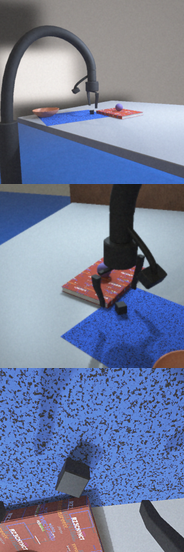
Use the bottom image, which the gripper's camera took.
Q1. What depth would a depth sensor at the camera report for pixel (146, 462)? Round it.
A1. Approximately 15cm.

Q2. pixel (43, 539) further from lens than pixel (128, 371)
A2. Yep.

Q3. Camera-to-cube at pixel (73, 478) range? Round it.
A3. Approximately 13cm.

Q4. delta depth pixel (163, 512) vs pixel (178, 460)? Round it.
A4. Approximately 3cm.

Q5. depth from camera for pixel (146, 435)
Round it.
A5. Approximately 14cm.

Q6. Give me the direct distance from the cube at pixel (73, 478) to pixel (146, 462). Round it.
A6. Approximately 7cm.

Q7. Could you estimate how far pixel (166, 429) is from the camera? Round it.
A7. Approximately 14cm.

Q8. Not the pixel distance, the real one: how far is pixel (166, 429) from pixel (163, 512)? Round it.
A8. Approximately 10cm.

